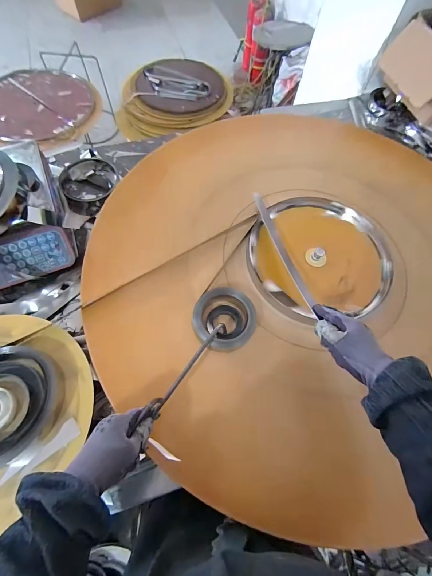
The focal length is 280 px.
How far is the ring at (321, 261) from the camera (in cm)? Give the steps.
Edges: (247, 260), (391, 260)
Actual size ≈ 29.5 cm
Size in pixels = 391 - 247 = 144 px
Distance = focal length · actual size / size in pixels = 280 · 29.5 / 144 = 57.4 cm
